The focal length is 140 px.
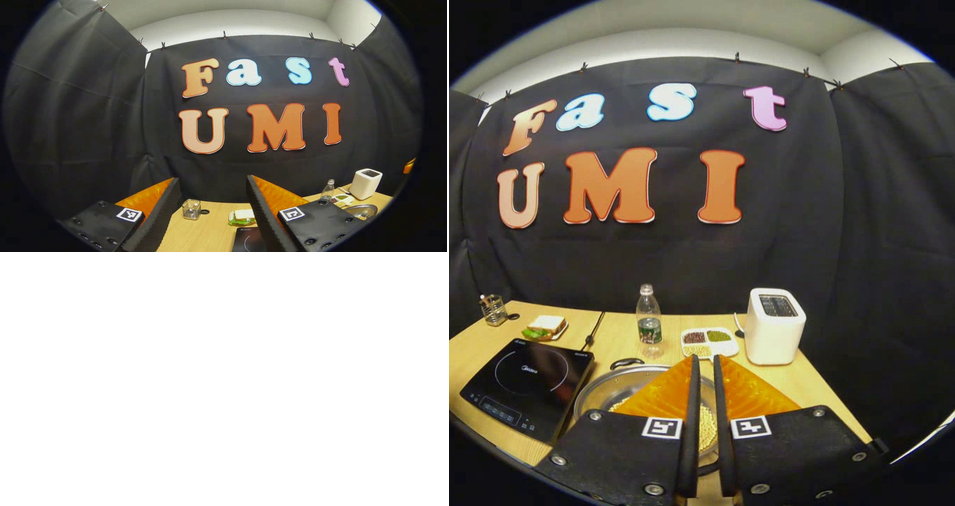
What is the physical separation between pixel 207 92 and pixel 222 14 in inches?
103.41

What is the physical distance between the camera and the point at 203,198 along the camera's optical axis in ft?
2.77

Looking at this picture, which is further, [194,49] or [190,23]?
[190,23]

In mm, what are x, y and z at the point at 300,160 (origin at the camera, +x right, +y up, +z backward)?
(475, -249, -753)

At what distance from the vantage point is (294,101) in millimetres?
803

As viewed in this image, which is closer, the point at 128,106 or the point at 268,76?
the point at 128,106

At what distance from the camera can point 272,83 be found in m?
0.85

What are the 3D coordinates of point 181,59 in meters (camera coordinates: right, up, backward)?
(-0.354, 0.646, -1.055)

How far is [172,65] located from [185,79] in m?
0.24

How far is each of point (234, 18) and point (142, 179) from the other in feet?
9.97

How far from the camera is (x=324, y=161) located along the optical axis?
71.7cm

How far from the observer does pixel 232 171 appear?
2.698ft

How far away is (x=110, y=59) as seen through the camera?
55.9 centimetres

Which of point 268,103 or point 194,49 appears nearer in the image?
point 268,103

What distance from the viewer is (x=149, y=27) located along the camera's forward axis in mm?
2279

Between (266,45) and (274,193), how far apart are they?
3.814 ft

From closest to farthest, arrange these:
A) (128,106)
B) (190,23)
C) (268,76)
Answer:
(128,106)
(268,76)
(190,23)

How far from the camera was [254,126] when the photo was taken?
2.705 feet

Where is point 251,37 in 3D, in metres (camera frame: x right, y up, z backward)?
(0.259, 0.837, -0.965)

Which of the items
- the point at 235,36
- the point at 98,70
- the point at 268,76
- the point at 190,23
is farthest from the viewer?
the point at 190,23

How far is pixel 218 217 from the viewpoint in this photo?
580mm

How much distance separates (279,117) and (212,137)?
0.43 metres

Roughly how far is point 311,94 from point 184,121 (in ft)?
2.93
